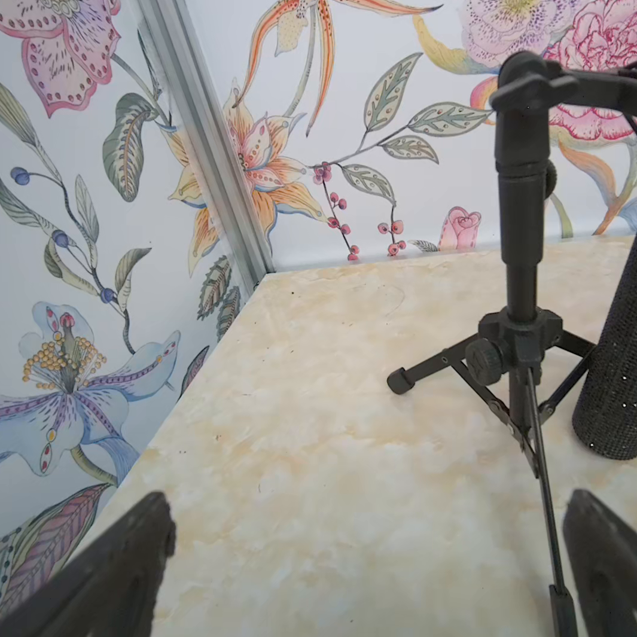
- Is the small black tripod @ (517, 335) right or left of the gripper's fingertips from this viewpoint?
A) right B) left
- A) right
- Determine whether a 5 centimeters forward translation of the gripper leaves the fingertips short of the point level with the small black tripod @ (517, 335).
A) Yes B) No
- A) Yes
